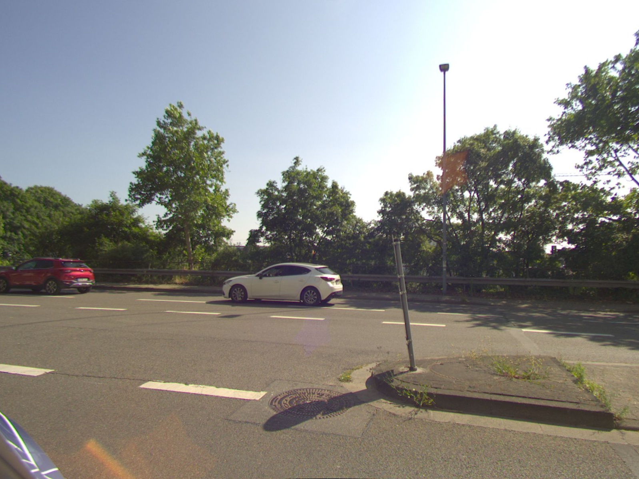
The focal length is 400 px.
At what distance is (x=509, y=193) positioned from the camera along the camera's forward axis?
1840 centimetres

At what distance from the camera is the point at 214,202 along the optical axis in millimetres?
22113

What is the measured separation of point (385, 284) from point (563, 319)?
9.05 meters

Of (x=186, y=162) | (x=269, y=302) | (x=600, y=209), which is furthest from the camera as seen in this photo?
(x=186, y=162)

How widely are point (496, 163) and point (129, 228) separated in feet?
75.4

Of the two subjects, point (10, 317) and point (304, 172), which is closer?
point (10, 317)

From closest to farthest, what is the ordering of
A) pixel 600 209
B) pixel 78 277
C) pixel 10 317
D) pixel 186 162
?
pixel 10 317, pixel 78 277, pixel 600 209, pixel 186 162

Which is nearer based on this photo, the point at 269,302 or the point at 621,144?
the point at 269,302

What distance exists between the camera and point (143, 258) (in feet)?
78.9

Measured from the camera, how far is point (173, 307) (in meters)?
12.3

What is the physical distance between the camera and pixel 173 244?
28286 millimetres

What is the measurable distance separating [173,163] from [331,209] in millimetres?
9846

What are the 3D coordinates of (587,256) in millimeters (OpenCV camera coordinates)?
(11223, 714, 16307)

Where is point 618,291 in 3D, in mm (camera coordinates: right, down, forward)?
(12608, 2163, 16417)

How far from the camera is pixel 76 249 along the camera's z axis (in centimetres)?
2499

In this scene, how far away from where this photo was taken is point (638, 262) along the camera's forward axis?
15446 millimetres

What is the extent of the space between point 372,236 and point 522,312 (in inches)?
346

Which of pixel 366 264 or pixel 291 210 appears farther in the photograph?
pixel 291 210

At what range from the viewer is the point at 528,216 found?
19.1 metres

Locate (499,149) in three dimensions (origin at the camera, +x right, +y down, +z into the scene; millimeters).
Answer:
(9114, -4420, 19891)

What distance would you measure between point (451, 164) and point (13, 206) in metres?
82.4

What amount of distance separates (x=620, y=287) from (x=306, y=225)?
1436 centimetres

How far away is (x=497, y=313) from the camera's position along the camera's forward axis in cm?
1193
